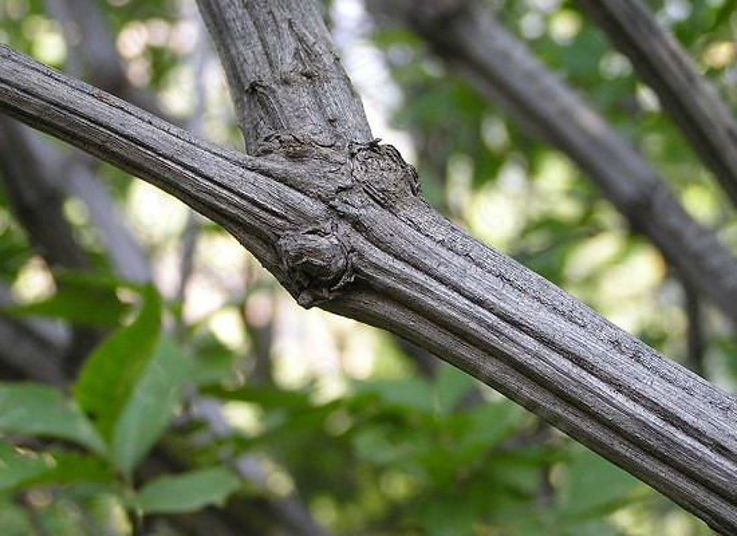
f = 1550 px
Input: Check which of the green leaf at (118, 366) and the gnarled knot at (315, 264) is farther from the camera.
Output: the green leaf
Input: Tell me the distance from the camera to the spot at (304, 54). Use cm.
Output: 35.4 cm
Input: Tell me if the spot at (386, 398) is farther away than the spot at (377, 310). Write 1 for yes and 0 for no.
Output: 1
